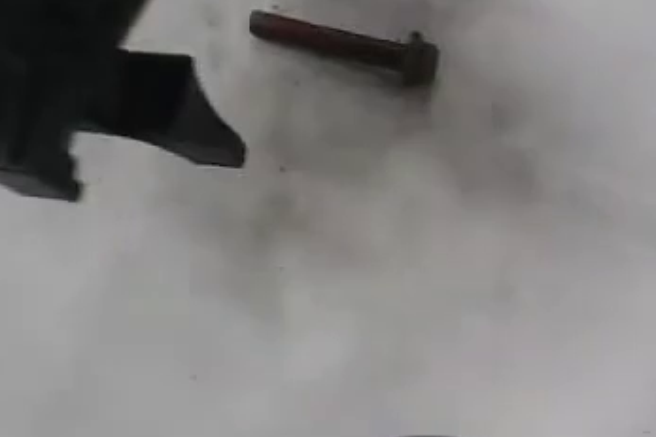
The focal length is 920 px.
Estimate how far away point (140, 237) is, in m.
0.345
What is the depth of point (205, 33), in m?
0.364
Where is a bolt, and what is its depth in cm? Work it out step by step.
Pixel: (413, 57)
Endpoints: (255, 37), (436, 63)
Apparent size = √((436 - 255)² + (63 - 37)²) = 183 px
Physical size ≈ 7.2 cm
Depth = focal length · physical size / apparent size = 920 · 7.2 / 183 = 36.2 cm
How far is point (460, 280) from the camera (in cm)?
33.6
